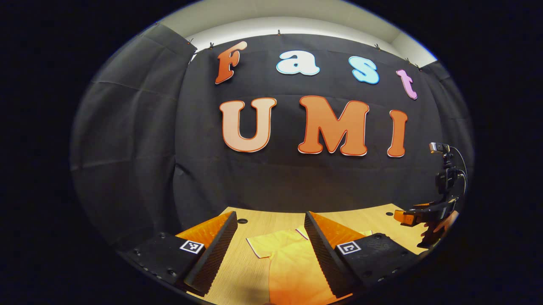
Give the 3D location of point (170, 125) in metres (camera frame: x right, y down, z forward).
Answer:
(-0.599, -0.204, 0.624)

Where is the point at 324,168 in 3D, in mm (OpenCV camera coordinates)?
(273, 79, 662)

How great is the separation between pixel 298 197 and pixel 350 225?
1.119 feet

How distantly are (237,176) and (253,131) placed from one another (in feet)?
0.98

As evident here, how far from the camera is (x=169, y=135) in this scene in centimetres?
61.3

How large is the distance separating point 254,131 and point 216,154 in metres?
0.28

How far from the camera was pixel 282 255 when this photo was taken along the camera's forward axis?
1.166 feet

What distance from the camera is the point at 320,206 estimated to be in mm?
689

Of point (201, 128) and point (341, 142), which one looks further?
point (201, 128)

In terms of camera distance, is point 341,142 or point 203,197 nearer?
point 341,142

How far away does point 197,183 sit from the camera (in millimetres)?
695

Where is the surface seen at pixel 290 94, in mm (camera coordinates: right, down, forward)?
(97, -356, 631)

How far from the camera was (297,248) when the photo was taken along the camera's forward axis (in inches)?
14.98

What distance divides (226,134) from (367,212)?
3.245 ft

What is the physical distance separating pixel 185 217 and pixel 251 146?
0.63m

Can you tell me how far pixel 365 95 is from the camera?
0.55 meters

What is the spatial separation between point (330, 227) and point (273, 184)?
2.058ft

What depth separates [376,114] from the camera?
55.4cm

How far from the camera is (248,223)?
0.59 meters

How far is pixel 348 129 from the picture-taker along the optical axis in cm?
59.7

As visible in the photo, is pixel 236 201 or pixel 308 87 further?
pixel 236 201
